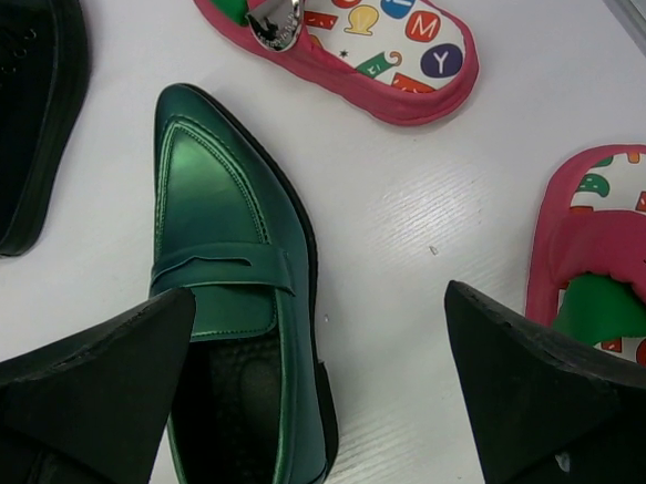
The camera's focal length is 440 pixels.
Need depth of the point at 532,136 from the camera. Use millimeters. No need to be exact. 304
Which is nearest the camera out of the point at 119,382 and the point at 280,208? point at 119,382
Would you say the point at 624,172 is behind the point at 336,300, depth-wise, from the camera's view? no
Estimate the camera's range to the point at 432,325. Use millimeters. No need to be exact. 306
